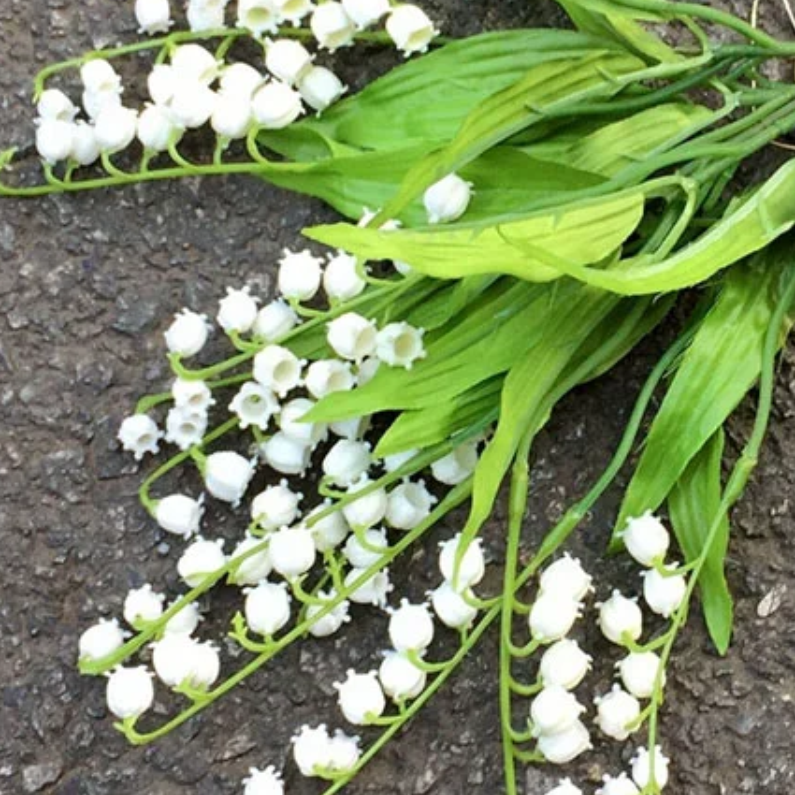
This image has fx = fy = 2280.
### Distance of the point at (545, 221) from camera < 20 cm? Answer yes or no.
No.

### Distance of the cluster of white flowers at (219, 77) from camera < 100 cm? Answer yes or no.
Yes.

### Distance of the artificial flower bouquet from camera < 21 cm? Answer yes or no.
No.

